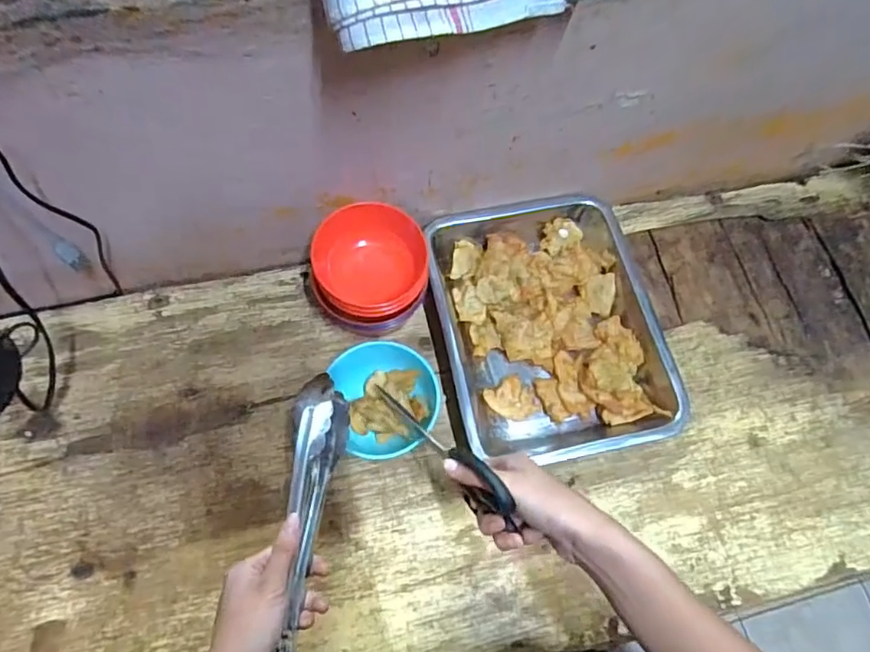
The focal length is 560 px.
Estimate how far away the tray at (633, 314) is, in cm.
59.5
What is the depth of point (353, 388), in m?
0.522
